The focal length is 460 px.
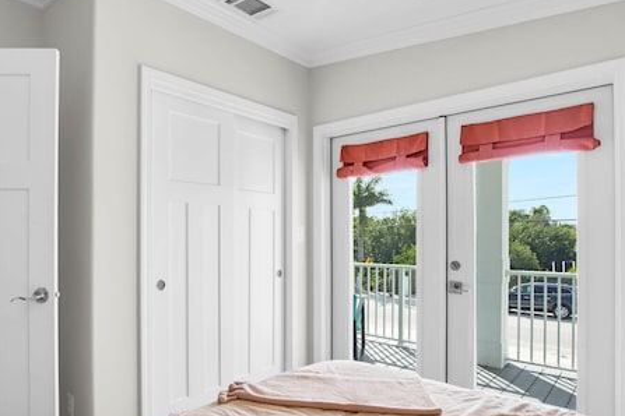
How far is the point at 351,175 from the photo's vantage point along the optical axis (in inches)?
141

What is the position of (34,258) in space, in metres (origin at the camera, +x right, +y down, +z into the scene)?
(-1.32, 0.24, 2.06)

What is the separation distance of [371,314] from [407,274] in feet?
1.50

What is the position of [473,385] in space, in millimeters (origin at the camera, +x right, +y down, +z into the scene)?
(1026, 1154, 3035)

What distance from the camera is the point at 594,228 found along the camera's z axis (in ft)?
9.09

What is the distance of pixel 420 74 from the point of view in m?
3.25

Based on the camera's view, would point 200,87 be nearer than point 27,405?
No

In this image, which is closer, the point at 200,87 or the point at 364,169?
the point at 200,87

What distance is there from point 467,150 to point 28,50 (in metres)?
2.58

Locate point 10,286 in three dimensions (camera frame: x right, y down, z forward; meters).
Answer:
(-1.42, 0.37, 2.03)

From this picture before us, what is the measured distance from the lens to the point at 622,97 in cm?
264

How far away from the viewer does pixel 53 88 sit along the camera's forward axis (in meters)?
2.13

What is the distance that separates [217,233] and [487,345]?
189cm

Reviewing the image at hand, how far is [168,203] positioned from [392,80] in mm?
1778

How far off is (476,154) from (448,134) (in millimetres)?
251

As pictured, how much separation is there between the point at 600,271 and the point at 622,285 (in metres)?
0.17

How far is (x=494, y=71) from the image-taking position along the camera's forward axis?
3.01 meters

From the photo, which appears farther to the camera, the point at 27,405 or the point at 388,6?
the point at 388,6

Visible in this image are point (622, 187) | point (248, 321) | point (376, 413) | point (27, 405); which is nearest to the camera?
point (376, 413)

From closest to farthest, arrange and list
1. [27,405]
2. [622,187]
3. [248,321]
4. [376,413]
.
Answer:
[376,413] < [27,405] < [622,187] < [248,321]

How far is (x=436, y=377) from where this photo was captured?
10.3ft

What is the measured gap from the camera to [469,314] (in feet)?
10.1

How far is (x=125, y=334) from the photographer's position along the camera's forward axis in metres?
2.35
